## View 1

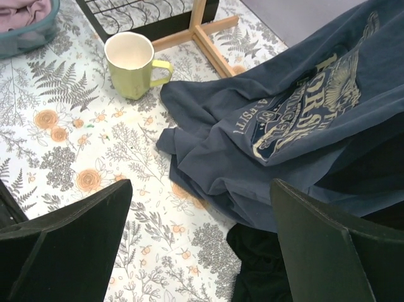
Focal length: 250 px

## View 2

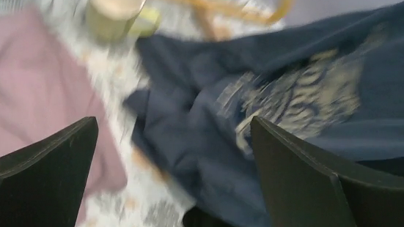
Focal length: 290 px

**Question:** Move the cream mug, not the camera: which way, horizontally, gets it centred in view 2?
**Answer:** right

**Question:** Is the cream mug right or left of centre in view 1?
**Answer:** left

